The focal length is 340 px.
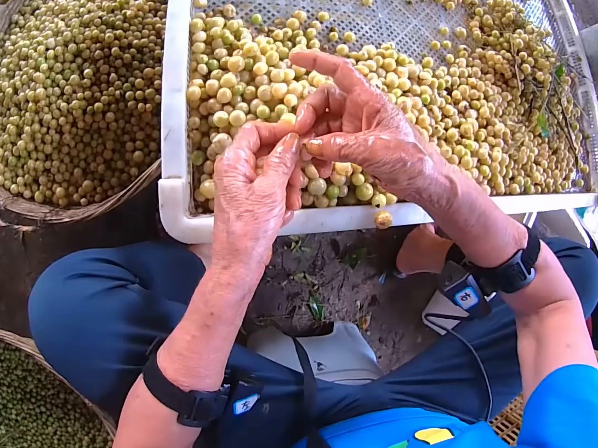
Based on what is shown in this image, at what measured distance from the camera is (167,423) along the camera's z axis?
21.9 cm

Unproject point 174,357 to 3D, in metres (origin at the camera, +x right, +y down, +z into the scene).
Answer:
(-0.092, 0.100, 0.225)

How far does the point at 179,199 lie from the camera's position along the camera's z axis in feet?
0.97

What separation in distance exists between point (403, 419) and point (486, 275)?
0.614 ft

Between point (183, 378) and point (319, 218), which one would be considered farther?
point (319, 218)

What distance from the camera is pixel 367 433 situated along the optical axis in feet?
1.00

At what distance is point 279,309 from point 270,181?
1.732ft

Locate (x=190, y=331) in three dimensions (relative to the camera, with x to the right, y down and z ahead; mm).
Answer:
(-78, 78, 228)

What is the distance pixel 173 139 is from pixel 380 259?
0.55m

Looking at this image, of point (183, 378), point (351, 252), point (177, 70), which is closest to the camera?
point (183, 378)

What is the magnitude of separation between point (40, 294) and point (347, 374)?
444 mm

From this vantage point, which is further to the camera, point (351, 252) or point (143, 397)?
point (351, 252)

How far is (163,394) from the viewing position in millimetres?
224

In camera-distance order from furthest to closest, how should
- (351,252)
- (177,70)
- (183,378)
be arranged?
(351,252)
(177,70)
(183,378)

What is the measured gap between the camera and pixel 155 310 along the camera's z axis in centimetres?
29.1

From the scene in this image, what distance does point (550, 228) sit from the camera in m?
0.71

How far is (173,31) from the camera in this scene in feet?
1.01

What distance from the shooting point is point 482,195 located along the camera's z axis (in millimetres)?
236

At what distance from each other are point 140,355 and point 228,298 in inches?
4.34

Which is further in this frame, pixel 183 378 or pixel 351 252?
pixel 351 252

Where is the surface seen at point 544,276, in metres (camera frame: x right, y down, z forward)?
(0.227, 0.050, 0.248)

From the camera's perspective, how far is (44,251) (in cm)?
57.7

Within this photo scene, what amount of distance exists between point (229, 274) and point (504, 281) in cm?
23.4
